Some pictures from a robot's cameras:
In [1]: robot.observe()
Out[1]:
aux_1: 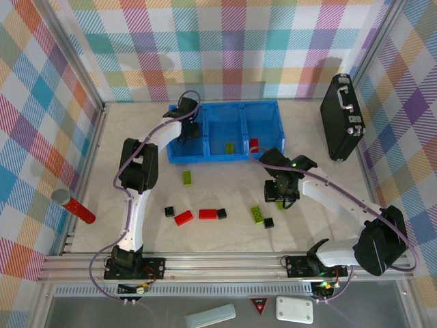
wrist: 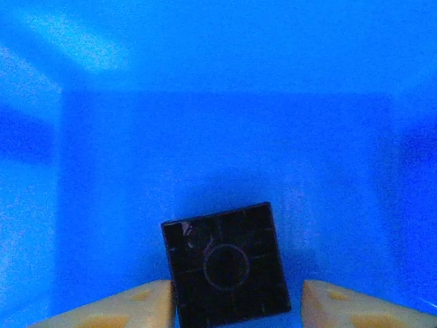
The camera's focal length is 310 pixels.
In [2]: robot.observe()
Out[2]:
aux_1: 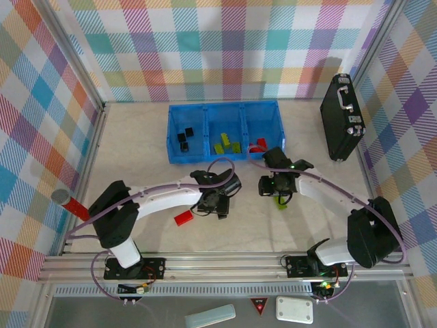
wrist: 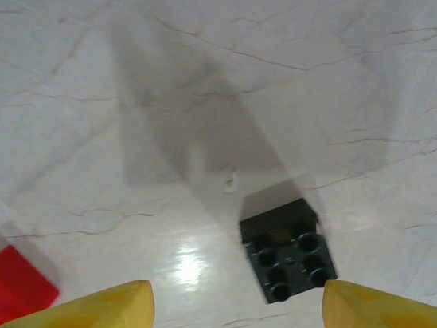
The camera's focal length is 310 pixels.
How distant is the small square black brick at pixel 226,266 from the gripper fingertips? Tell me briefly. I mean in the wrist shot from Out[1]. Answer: approx 10mm
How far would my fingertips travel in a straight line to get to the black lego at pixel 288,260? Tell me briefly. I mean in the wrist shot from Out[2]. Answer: 36mm.
